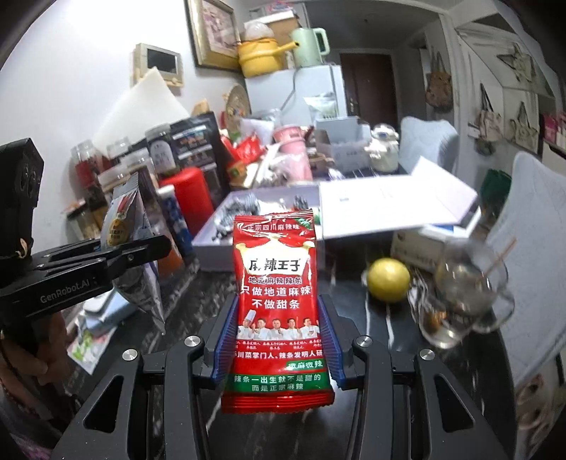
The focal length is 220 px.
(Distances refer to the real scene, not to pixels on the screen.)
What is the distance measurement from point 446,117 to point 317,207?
215.6 cm

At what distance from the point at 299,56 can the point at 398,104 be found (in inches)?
119.69

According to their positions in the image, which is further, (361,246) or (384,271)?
(361,246)

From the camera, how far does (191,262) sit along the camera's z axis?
0.413 meters

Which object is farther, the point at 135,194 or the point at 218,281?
the point at 218,281

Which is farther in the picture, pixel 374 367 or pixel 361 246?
pixel 361 246

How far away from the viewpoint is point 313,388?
0.089m

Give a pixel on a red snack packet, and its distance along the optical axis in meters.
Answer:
(278,300), 0.117 meters

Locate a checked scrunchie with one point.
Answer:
[230, 211]

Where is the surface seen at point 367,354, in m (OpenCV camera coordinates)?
(0.034, 0.043, 0.070)

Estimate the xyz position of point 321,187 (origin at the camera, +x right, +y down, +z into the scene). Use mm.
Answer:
(94, -120, 465)

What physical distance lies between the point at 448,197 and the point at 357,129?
565 millimetres

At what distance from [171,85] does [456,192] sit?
0.847m

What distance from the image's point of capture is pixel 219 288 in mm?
343

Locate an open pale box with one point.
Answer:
[212, 243]

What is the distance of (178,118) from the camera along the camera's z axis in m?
0.595

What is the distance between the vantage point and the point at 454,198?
0.886 feet

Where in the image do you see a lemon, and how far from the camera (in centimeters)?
(387, 280), 23.9 centimeters

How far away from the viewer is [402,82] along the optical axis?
7.786 feet

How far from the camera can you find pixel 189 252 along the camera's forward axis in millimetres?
441

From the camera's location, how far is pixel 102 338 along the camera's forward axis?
0.858 feet

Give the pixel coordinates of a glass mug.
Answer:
(463, 300)
